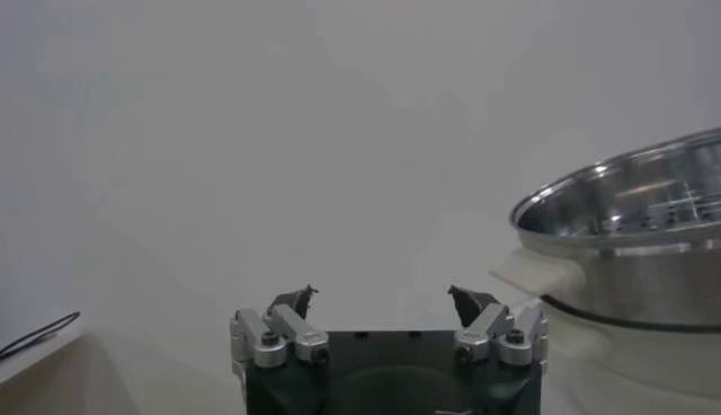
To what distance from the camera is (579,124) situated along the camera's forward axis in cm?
63.3

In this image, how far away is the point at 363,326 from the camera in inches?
25.97

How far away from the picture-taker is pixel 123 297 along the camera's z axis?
2.048ft

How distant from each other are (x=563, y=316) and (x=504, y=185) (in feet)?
1.18

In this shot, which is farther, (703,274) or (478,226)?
(478,226)

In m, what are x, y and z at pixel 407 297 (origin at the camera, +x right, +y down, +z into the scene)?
(0.080, 0.156, 0.658)

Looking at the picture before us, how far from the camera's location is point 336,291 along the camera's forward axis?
0.65 meters

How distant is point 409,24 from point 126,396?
80.1 cm

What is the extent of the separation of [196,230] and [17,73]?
35.3 cm

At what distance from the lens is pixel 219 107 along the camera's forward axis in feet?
1.93

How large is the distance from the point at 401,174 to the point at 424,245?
5.11 inches

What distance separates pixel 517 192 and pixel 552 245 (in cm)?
36.8

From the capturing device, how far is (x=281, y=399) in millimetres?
132

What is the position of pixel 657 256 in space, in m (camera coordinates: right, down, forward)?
(0.194, 0.031, 0.241)

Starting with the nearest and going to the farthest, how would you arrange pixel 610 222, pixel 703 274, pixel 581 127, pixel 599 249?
1. pixel 703 274
2. pixel 599 249
3. pixel 610 222
4. pixel 581 127

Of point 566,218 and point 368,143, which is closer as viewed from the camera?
point 566,218

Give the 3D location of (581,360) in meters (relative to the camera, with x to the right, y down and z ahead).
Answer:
(0.180, 0.123, 0.300)

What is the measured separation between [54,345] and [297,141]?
51.9cm

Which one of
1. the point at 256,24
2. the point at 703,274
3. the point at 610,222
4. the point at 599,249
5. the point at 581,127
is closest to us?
the point at 703,274

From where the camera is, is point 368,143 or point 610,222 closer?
point 610,222

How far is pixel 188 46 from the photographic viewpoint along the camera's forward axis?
1.874ft

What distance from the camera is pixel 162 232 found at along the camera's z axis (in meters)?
0.61

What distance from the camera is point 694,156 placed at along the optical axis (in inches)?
15.93
